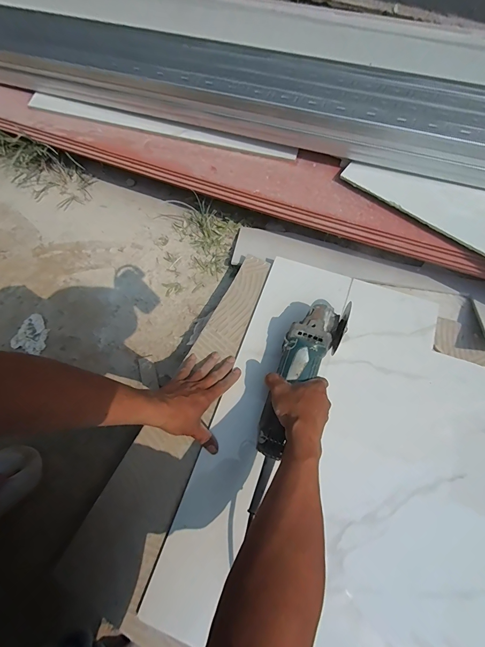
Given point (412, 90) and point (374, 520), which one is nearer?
point (374, 520)

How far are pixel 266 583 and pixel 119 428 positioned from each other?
40.3 centimetres

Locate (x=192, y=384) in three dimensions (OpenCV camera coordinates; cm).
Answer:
(-7.7, 9.6, 48.7)

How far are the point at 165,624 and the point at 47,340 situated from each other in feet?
1.748

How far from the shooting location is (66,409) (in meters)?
0.319

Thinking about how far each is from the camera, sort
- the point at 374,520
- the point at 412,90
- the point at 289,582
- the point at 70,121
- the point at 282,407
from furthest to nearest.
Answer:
the point at 70,121 → the point at 412,90 → the point at 374,520 → the point at 282,407 → the point at 289,582

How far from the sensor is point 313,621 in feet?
0.826

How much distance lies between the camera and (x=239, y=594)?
26.3 cm

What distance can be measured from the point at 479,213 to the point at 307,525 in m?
0.562

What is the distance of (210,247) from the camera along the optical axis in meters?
0.729

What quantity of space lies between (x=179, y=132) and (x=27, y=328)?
0.516 metres

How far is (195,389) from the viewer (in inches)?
18.81

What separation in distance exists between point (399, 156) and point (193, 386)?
52.8 centimetres

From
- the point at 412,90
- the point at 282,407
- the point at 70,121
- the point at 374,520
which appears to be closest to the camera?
the point at 282,407

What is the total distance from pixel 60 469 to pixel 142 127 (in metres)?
0.697

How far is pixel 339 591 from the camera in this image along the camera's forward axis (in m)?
0.420

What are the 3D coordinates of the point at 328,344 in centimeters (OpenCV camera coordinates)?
(13.2, 3.2, 47.5)

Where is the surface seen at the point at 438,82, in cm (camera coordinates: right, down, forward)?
(34.3, -42.2, 54.5)

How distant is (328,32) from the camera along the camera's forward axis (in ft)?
2.016

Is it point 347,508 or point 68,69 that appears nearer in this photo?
point 347,508

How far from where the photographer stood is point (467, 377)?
524 mm

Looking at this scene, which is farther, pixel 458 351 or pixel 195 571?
pixel 458 351

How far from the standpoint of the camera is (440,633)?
39.8 centimetres
